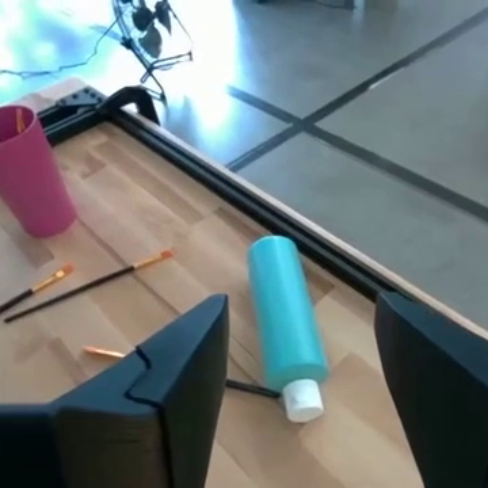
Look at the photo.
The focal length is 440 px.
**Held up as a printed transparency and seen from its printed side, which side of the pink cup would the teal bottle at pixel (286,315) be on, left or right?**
Right.

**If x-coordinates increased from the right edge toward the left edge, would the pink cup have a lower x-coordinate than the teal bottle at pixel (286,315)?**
No.

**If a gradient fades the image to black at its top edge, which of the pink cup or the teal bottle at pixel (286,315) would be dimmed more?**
The pink cup.

